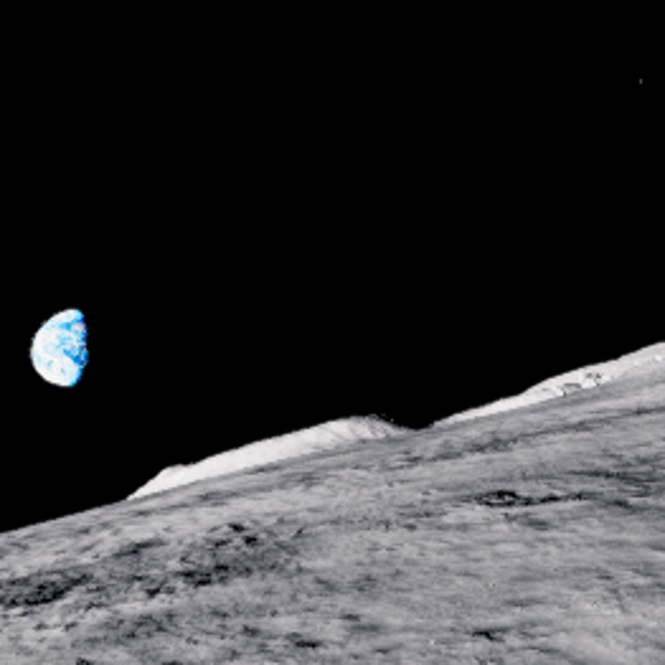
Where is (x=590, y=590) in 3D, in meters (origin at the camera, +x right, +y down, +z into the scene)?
(3.58, 3.59, 10.68)

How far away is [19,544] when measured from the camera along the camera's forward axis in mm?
48996

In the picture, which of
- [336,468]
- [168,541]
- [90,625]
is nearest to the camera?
[90,625]

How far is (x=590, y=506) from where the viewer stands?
1621 centimetres

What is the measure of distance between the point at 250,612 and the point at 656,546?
6.86 meters

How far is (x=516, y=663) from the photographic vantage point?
8.81 metres

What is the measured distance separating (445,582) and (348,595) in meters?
1.70

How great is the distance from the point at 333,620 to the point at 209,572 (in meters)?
7.75

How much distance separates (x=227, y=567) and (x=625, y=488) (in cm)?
928

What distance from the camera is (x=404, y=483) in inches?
1094

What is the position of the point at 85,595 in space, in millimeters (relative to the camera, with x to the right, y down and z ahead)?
(-5487, 6285, 21225)

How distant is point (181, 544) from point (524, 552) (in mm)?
15177

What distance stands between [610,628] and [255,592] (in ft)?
27.3

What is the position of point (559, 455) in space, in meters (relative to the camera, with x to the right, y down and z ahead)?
(7.41, 4.06, 25.20)

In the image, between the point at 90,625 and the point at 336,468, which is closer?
the point at 90,625

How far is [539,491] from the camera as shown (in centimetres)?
1947

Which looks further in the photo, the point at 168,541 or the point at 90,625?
the point at 168,541

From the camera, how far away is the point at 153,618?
16.0m

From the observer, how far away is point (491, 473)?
2492cm

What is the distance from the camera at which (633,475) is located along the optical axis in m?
18.5

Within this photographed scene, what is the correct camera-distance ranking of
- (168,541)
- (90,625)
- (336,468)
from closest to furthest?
(90,625), (168,541), (336,468)

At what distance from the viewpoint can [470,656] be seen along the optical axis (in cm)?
942
